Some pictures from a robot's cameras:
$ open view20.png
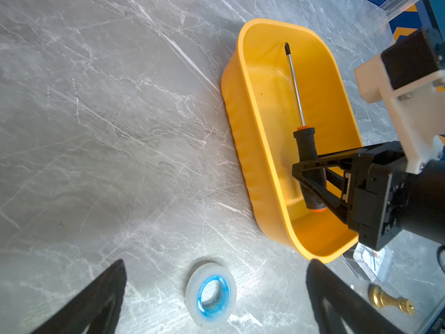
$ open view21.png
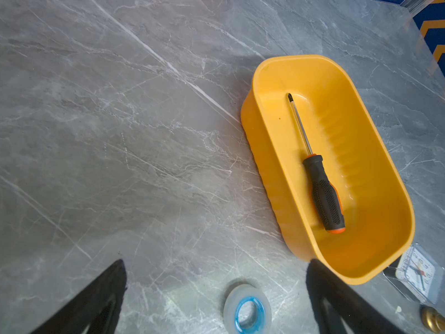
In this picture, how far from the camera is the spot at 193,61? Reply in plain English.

Roughly 0.265 meters.

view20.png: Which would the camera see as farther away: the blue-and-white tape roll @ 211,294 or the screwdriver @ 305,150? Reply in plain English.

It's the screwdriver.

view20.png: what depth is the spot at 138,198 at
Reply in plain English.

It's 0.175 meters away.

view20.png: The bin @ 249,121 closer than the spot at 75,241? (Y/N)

N.

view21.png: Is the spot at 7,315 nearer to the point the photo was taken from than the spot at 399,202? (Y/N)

Y.

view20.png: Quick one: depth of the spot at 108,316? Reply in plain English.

That's 0.079 meters.

